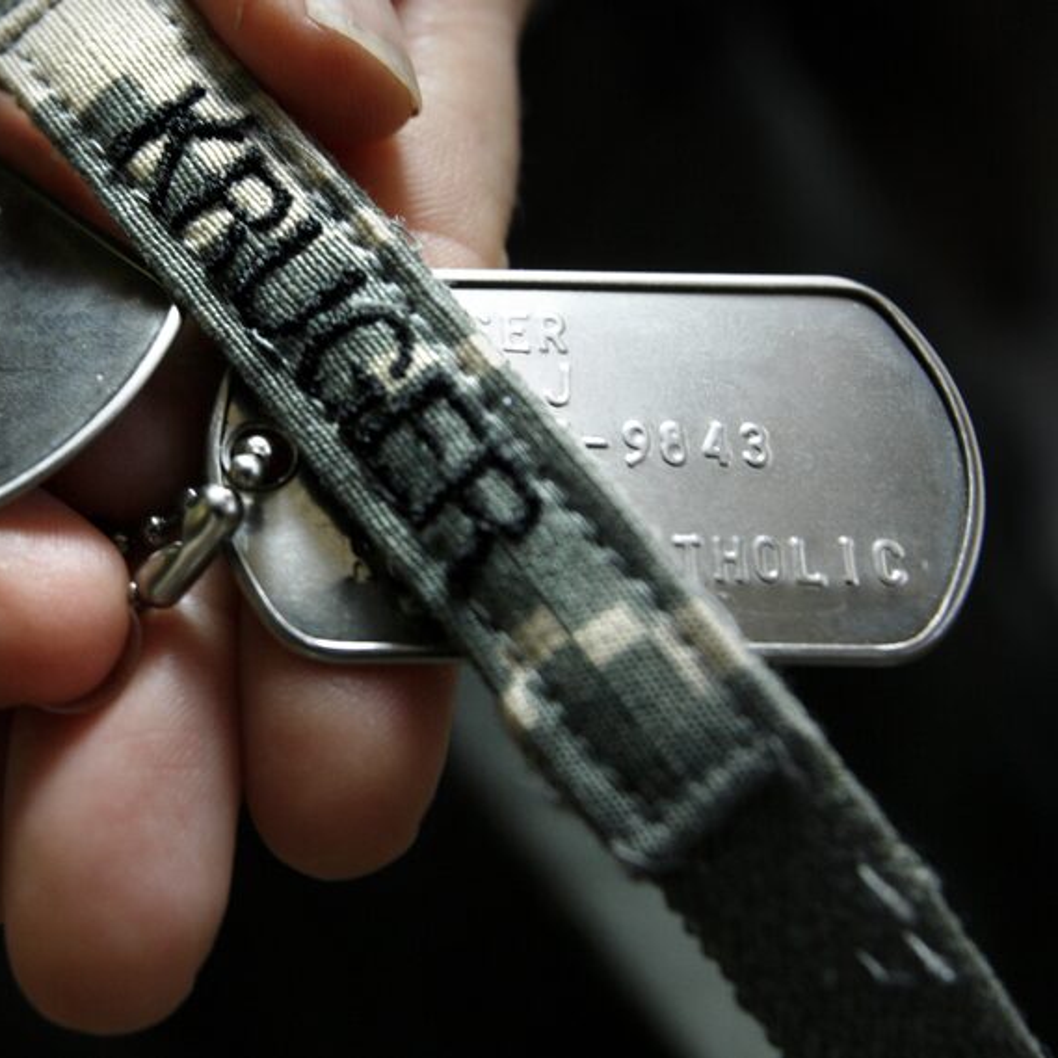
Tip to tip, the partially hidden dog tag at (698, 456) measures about 0.050 metres.
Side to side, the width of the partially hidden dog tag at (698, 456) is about 0.025 metres.
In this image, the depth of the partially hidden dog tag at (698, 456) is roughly 0.131 metres.
